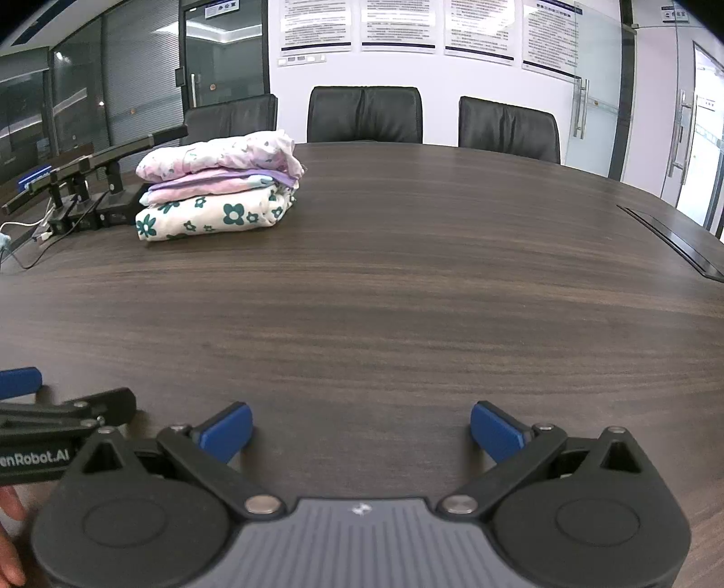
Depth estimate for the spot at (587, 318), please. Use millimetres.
226 mm or so.

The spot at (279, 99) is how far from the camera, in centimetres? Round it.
About 244 cm from the camera.

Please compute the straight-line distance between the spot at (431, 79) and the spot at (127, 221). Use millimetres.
Just about 2814 mm.

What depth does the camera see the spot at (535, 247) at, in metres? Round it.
It's about 0.32 m away.

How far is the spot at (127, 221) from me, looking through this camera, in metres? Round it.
I'd say 0.41 m.

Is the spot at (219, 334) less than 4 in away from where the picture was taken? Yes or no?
No.

